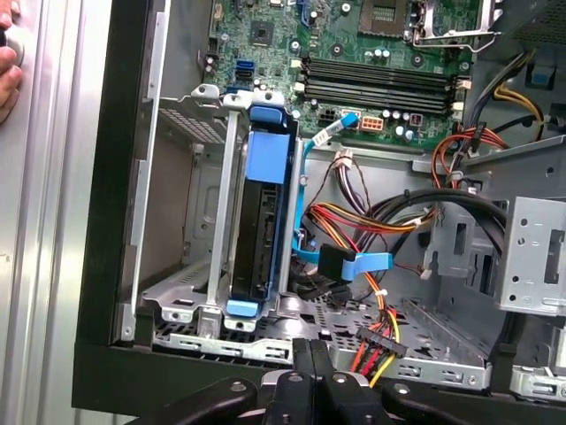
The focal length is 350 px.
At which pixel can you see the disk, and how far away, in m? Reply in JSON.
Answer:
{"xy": [263, 232], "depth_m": 0.194}

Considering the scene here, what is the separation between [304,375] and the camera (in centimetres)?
11.5

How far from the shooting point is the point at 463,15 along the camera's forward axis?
31.9 centimetres

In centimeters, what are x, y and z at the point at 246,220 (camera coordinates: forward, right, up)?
(19.4, -2.0, -0.2)

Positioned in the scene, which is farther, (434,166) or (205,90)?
(434,166)

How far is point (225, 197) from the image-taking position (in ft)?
0.632

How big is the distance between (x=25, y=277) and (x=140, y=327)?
259 millimetres

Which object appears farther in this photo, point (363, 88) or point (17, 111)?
point (17, 111)

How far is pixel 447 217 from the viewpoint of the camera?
11.17 inches

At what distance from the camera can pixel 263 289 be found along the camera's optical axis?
195mm

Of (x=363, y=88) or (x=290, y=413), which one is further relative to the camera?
(x=363, y=88)

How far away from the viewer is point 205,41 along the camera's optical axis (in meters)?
0.320

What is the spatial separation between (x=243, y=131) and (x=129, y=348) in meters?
0.131

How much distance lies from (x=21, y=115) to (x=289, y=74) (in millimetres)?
274

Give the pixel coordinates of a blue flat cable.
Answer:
(354,264)

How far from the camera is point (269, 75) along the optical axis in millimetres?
326

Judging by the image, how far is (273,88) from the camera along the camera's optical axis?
325 mm

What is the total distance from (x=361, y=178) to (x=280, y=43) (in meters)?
0.147

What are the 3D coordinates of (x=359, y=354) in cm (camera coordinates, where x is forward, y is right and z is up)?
(17.5, 3.8, -6.9)
